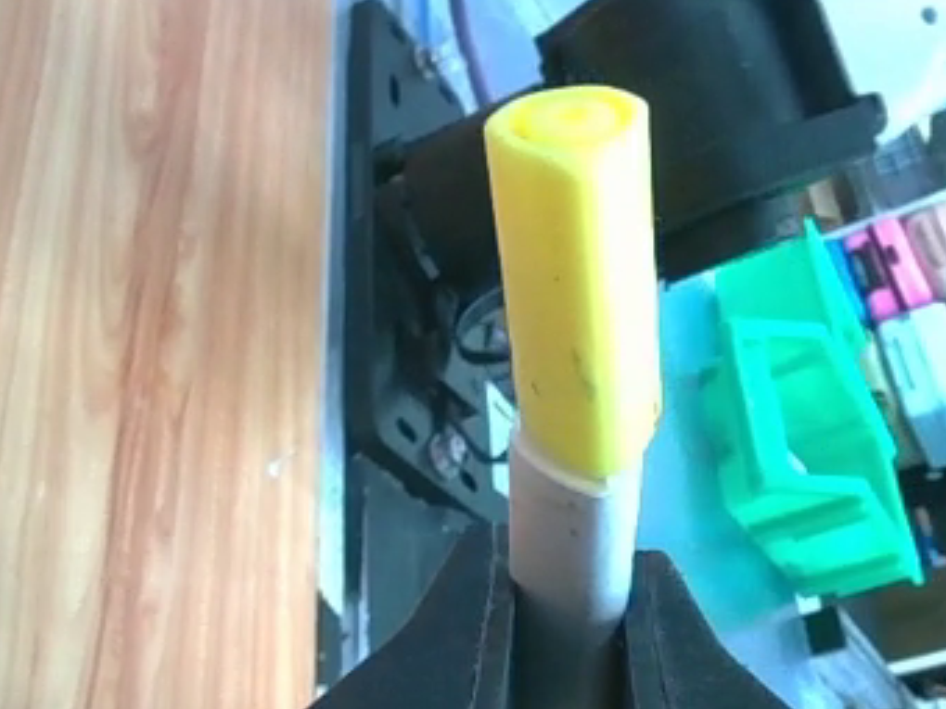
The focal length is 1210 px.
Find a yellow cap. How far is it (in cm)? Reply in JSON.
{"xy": [566, 132], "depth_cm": 8.6}
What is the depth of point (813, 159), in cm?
33.8
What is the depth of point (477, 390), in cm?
40.4
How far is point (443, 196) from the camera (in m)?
0.378
